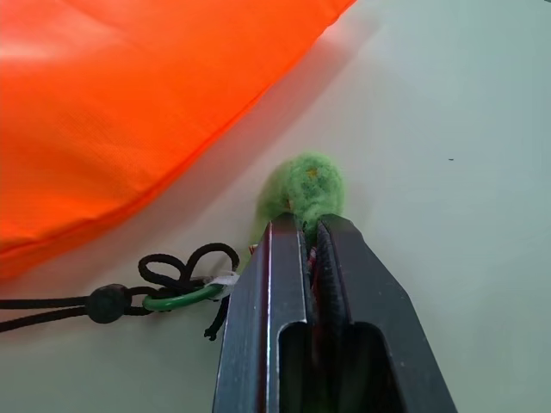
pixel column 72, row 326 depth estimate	9.7 cm.
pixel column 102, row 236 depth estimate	10.8 cm.
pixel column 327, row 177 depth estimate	9.4 cm.
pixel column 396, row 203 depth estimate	11.1 cm.
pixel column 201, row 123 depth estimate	11.2 cm.
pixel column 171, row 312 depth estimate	10.0 cm.
